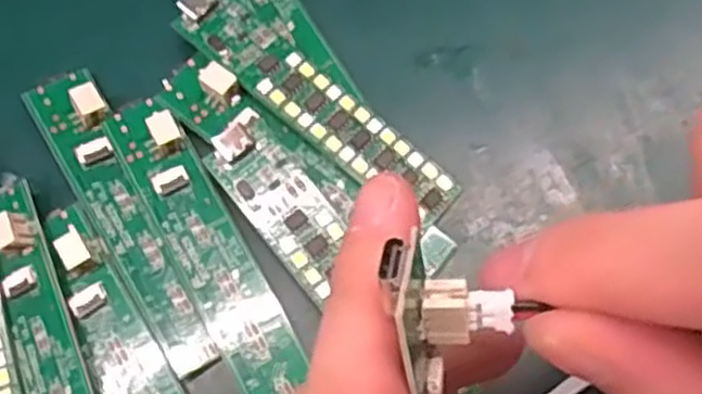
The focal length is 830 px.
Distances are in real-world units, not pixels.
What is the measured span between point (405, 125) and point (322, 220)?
35 millimetres

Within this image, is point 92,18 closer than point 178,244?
No

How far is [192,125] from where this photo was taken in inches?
8.32

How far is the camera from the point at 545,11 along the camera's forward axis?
0.219 meters

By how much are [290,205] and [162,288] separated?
36 millimetres

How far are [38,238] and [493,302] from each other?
0.407 ft

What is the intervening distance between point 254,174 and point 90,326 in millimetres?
53

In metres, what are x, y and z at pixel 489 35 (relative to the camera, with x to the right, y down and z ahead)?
(0.037, -0.043, 0.219)

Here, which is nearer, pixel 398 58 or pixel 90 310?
pixel 90 310

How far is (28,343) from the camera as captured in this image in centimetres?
19.7

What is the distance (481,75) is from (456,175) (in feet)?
0.092

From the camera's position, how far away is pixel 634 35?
216mm

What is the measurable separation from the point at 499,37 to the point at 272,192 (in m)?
0.073

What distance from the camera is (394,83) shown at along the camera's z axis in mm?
217

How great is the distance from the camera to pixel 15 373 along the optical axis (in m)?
0.196

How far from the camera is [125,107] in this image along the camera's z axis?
0.213 metres

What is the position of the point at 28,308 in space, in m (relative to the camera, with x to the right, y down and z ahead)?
(-0.076, 0.026, 0.198)

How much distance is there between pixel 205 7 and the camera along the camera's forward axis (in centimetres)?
21.4

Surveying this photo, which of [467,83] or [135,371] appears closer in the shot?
[135,371]

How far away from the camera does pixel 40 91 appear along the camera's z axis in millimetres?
214

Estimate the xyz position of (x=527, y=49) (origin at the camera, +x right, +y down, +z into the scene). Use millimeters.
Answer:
(46, -39, 217)
